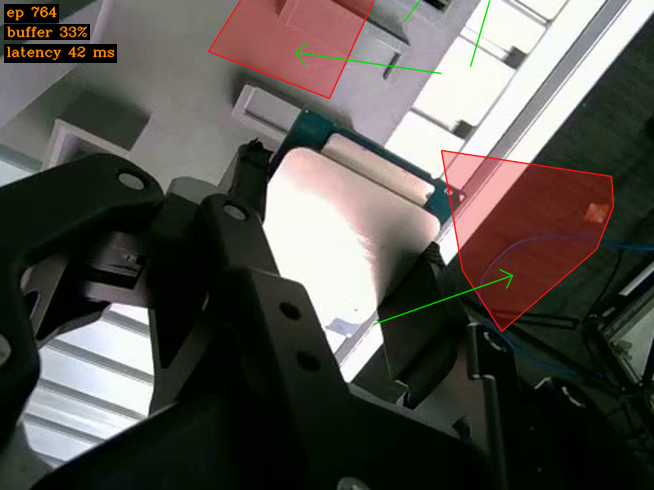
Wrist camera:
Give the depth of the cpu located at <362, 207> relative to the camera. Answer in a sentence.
The cpu located at <362, 207> has a depth from the camera of 142 millimetres.

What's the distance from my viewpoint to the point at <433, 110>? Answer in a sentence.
Relative to the camera, the point at <433, 110> sits at a depth of 284 millimetres.

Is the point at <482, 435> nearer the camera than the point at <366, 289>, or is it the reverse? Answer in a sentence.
Of the two, the point at <482, 435> and the point at <366, 289>, the one nearest the camera is the point at <482, 435>.

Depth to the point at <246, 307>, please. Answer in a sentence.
The range from the camera to the point at <246, 307> is 86 millimetres.

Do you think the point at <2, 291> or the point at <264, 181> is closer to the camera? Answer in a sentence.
Of the point at <2, 291> and the point at <264, 181>, the one in front from the camera's view is the point at <2, 291>.

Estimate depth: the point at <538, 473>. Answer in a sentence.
From the viewpoint of this photo, the point at <538, 473> is 85 millimetres away.

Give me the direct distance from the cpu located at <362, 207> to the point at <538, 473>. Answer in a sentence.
The real-world distance between the cpu located at <362, 207> and the point at <538, 473> is approximately 75 millimetres.

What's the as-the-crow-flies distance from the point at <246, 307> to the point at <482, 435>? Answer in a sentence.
From the point at <246, 307> to the point at <482, 435> it is 42 millimetres.

